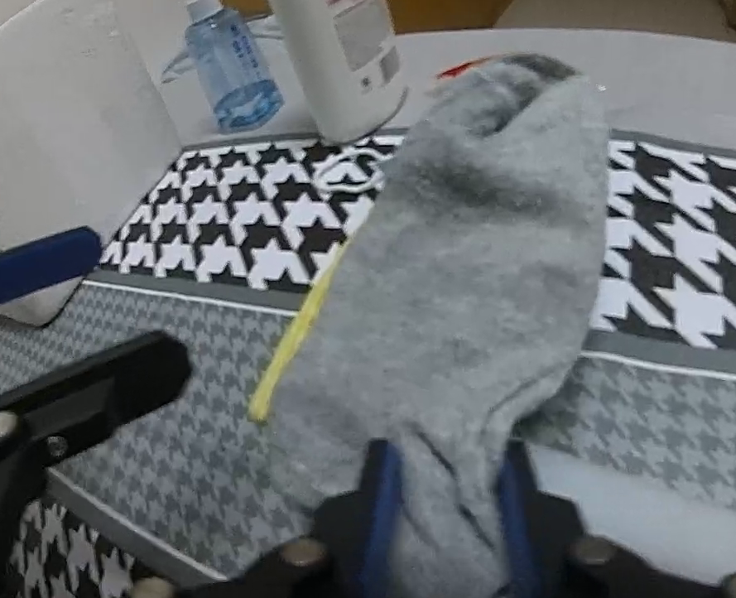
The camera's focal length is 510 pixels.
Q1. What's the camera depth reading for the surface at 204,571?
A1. around 14.4 cm

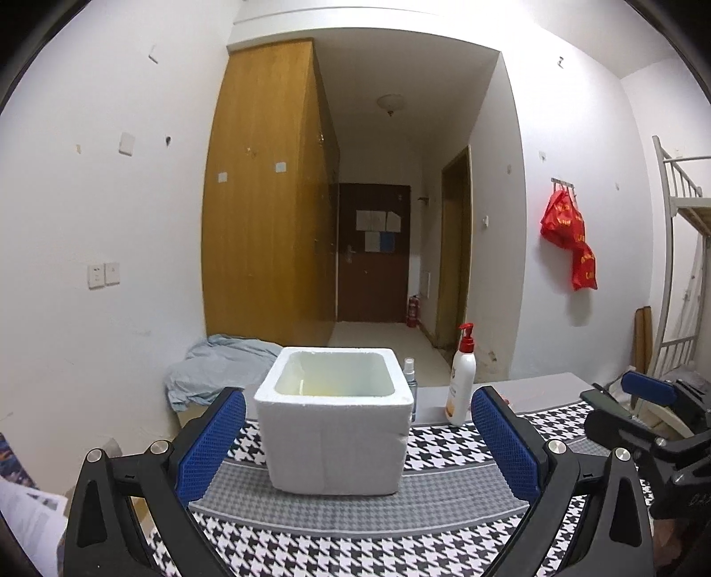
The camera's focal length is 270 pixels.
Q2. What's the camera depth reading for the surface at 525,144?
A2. around 115.6 cm

